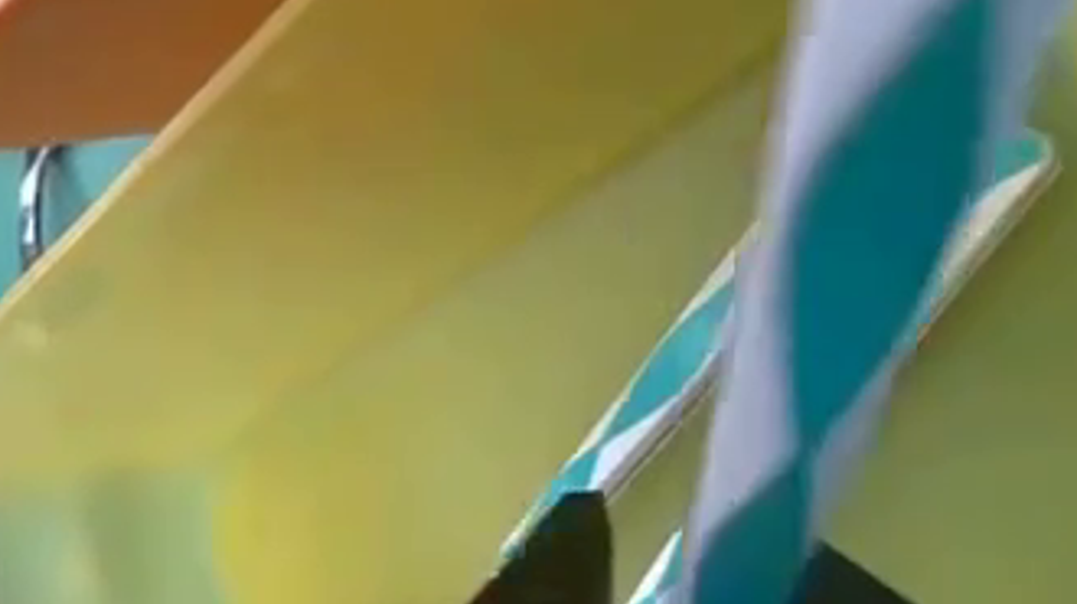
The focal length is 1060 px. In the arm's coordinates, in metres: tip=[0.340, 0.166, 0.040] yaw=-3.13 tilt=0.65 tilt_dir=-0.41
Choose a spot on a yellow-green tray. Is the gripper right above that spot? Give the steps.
Yellow-green tray: at (57, 429)
Spot straight below the gripper: (794, 482)
Offset right in the picture ≈ -0.096 m
Offset up in the picture ≈ 0.003 m
Picture right, in the arm's axes = (cos(yaw), sin(yaw)) = (cos(-3.13), sin(-3.13)) = (-1.000, -0.012)
Picture up, in the arm's axes = (-sin(yaw), cos(yaw)) = (0.012, -1.000)
Move = offset right × picture right + offset up × picture up = -0.096 × (-1.000, -0.012) + 0.003 × (0.012, -1.000) = (0.096, -0.002) m
Target = tip + move = (0.340, 0.166) + (0.096, -0.002) = (0.436, 0.164) m
Distance to move = √(0.096² + (-0.002)²) = 0.096 m
Lined up (within 0.02 m)? 0.096 ≥ 0.02, so no
